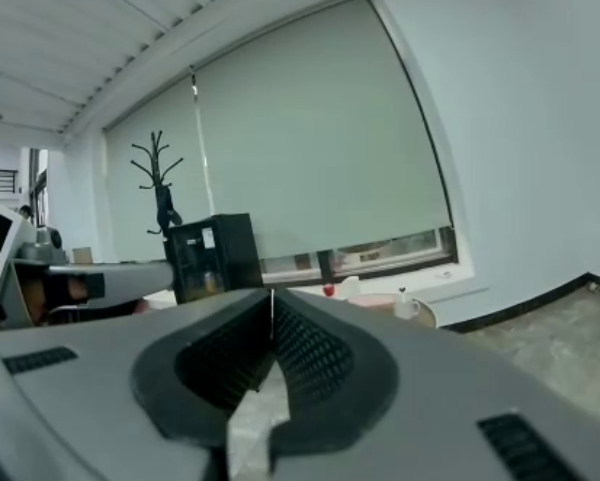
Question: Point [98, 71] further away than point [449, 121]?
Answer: Yes.

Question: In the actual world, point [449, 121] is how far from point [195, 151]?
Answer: Roughly 1.95 meters.

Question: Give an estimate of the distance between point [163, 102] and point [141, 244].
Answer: Roughly 1.59 meters.

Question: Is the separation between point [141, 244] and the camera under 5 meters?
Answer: Yes.

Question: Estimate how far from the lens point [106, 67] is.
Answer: Roughly 1.37 meters.

